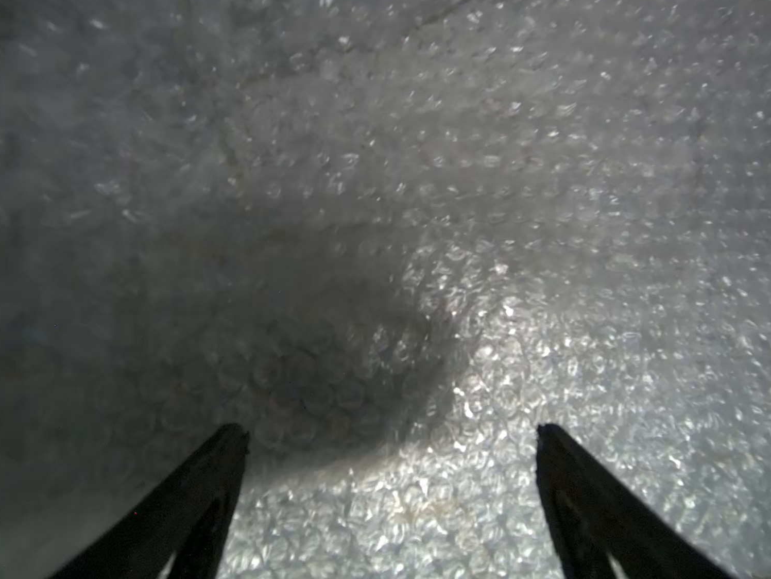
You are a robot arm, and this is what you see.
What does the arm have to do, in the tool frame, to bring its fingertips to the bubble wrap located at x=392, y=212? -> 0.1 cm left, 4.5 cm up, 5.3 cm forward
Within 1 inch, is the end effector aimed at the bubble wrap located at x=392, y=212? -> no
